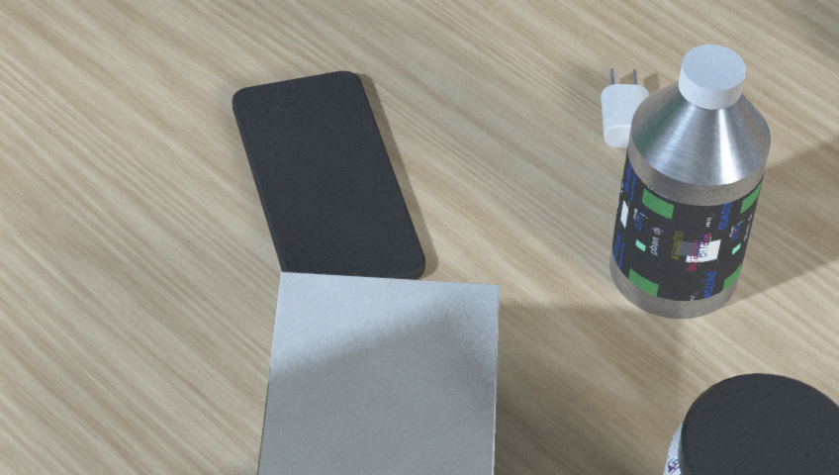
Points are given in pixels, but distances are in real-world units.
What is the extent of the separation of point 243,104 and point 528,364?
0.226 metres

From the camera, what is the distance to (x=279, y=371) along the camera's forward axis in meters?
0.931

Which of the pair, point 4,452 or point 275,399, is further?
point 4,452

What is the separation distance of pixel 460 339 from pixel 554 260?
0.157 meters

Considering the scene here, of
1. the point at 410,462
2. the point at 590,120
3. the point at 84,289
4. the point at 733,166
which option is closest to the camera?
the point at 410,462

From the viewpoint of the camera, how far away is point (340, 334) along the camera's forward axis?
94.6cm

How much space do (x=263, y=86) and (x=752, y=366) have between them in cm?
31.2

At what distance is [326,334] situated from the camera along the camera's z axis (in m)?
0.945

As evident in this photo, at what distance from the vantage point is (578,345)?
105.5cm

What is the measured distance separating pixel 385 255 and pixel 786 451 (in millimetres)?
293

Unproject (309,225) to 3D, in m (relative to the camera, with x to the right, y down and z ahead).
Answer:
(-0.058, -0.006, 1.089)

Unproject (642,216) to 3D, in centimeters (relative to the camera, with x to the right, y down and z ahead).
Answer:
(11.0, -1.0, 102.3)

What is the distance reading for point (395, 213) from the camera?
1.097m

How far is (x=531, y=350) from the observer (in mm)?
1052

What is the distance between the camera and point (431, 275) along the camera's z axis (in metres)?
1.081

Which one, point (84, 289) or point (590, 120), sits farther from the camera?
point (590, 120)

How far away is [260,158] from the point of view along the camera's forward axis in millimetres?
1118

